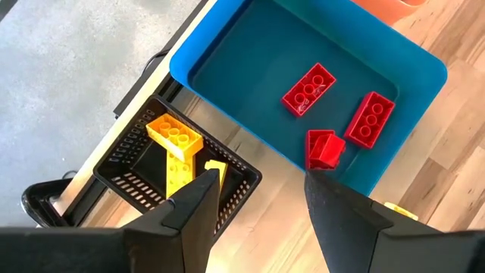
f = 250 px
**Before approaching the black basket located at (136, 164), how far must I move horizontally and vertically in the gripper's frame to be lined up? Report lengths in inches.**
5.9in left, 3.3in down

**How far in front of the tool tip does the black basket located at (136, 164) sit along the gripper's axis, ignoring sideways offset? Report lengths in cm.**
19.1cm

